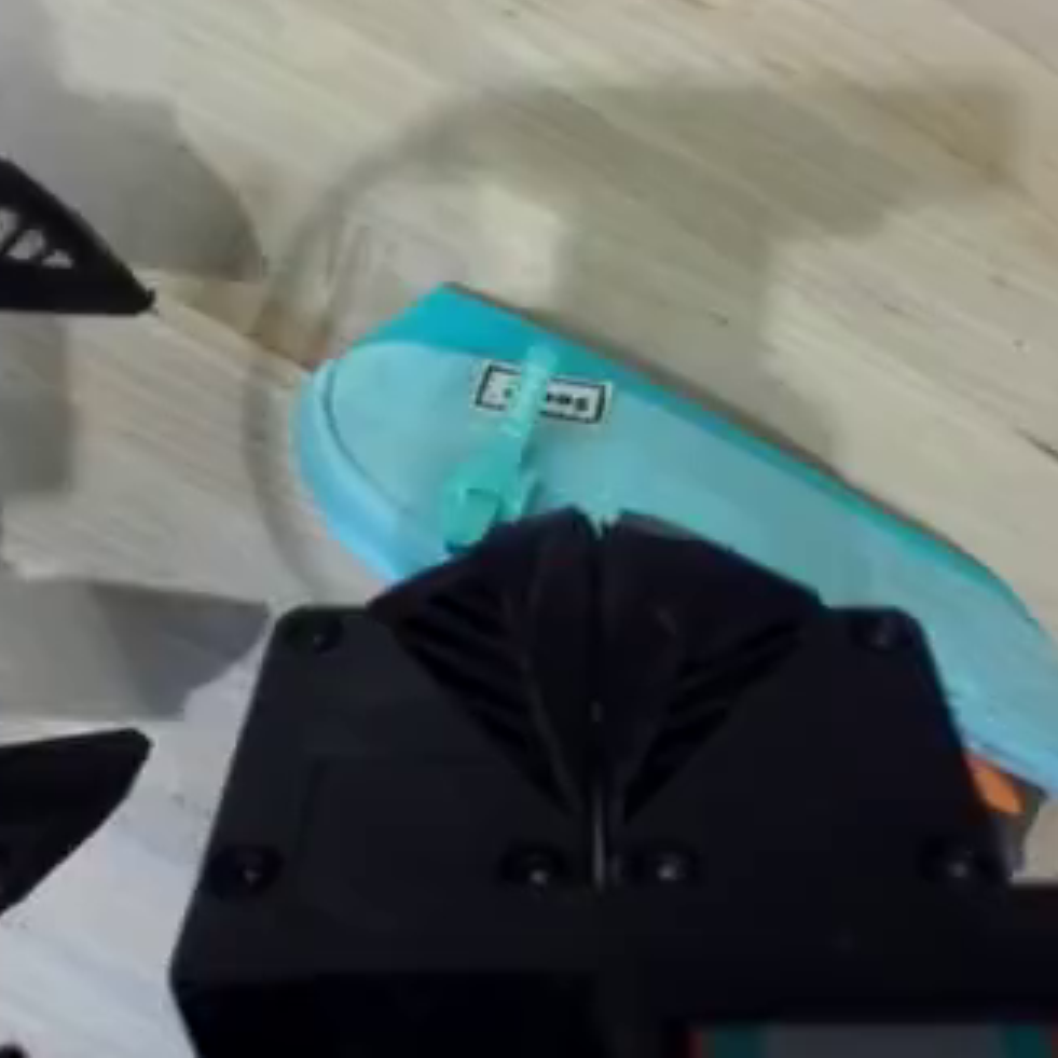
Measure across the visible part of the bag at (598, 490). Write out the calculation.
True span ≈ 21.6 cm
Opposite edges: (299, 393), (1049, 638)
Apparent span = √((1049 − 299)² + (638 − 393)²) = 789 px
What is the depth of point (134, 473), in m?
0.349
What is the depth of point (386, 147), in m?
0.333
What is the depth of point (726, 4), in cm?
32.9
